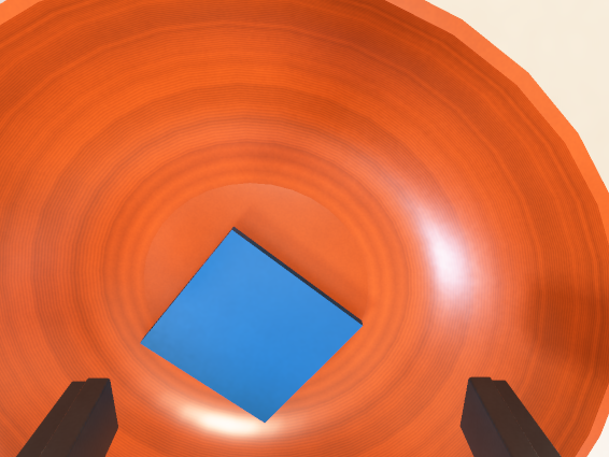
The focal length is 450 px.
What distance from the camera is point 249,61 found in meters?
0.114

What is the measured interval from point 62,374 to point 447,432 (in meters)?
0.134

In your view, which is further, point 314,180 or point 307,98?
point 314,180

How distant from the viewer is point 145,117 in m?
0.127

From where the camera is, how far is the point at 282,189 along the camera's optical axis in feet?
0.477

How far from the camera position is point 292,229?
15.0cm

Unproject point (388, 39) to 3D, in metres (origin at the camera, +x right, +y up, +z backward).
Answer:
(0.018, 0.041, -0.097)

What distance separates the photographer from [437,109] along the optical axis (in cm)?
11.1

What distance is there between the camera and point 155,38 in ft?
0.343

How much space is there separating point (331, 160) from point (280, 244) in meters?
0.034

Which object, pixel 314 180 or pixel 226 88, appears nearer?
pixel 226 88

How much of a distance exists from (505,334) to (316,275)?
62 millimetres

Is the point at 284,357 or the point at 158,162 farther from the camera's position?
the point at 284,357

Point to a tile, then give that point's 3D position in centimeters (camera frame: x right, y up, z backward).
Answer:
[251,327], at (-1.9, -3.5, -15.8)

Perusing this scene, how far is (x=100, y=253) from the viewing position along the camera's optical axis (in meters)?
0.152

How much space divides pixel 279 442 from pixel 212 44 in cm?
14.4

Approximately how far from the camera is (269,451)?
17.4cm

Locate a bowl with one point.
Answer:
(308, 165)

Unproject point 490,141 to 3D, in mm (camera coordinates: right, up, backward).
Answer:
(45, 21, -110)
